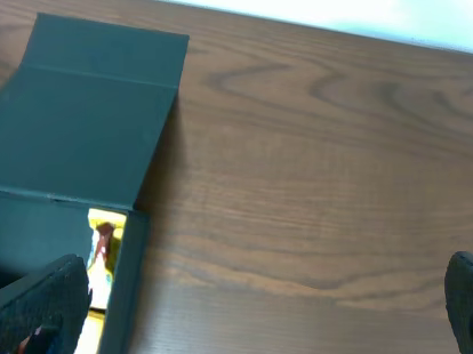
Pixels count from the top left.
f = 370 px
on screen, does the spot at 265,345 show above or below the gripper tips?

The spot at 265,345 appears below the gripper tips in the image.

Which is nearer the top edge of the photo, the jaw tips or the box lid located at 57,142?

The box lid located at 57,142 is nearer the top of the photo than the jaw tips.

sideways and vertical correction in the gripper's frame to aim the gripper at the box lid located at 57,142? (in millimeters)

Move the gripper 217 mm left and 86 mm down.

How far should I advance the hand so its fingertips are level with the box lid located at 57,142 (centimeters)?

Approximately 28.2 cm.

